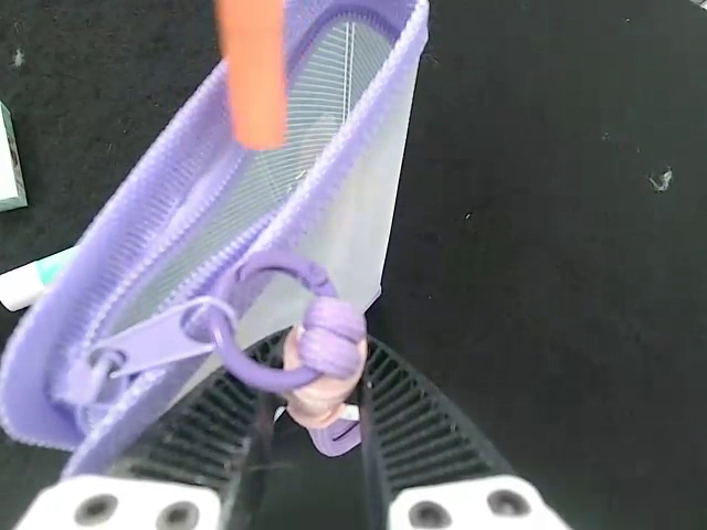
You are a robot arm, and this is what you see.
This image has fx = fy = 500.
> The surface at (579, 141) — depth? Answer in mm. Tell me briefly.
Maybe 378 millimetres.
> Tell me the distance from the viewpoint to the surface at (526, 60). Answer in mm. Tell me briefly.
About 386 millimetres from the camera.
> Please tell me the depth of the surface at (494, 245) as seen from the camera. Answer in mm. Tell me briefly.
It's roughly 345 millimetres from the lens.
> how far away is the surface at (681, 198) from the camera in this shot
Answer in mm. Tell me briefly.
Somewhere near 383 millimetres.
> the camera and the surface at (656, 138) less than 200 millimetres apart? (yes/no)
No.
> Which of these is closer to the viewer: the surface at (244, 422) or the surface at (474, 331)? Tell me briefly.
I'd say the surface at (244, 422).
> how far apart the surface at (526, 60) and the surface at (494, 245)
Answer in mm. Tell me briefly.
Best guess: 154 millimetres.
> Checking: how far is the surface at (244, 422) from the surface at (656, 138)? Answer in mm. Tell me briefly.
It comes to 409 millimetres.
